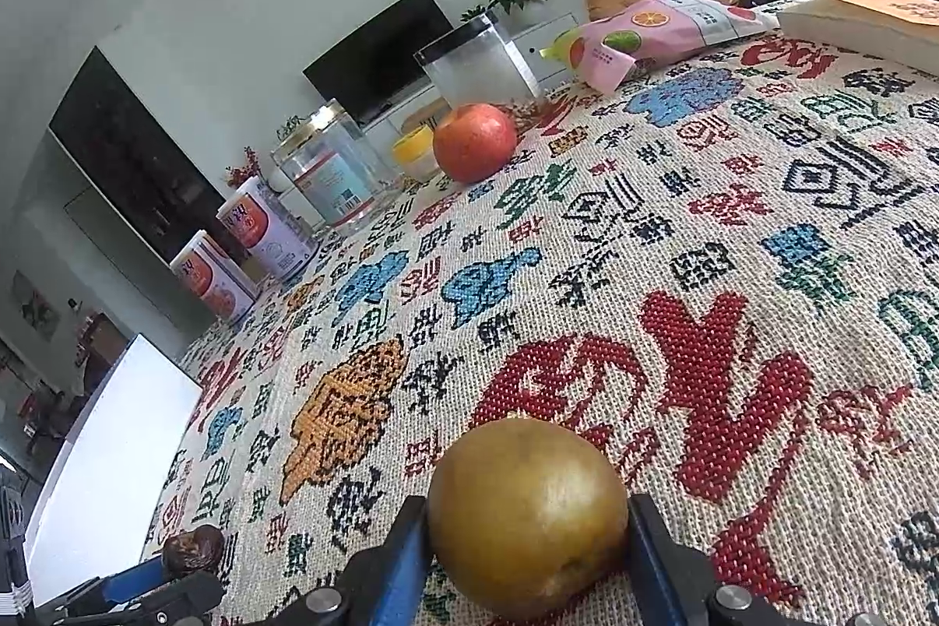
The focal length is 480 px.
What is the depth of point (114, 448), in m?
0.311
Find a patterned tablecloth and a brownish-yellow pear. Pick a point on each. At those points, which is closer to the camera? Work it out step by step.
Patterned tablecloth: at (868, 254), depth: about 12.9 cm
Brownish-yellow pear: at (527, 515), depth: about 9.9 cm
Comparison: 9.9 < 12.9
Closer to the camera: brownish-yellow pear
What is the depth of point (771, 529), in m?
0.104
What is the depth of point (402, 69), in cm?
228.2
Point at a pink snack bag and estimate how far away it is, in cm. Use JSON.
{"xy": [662, 33], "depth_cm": 31.1}
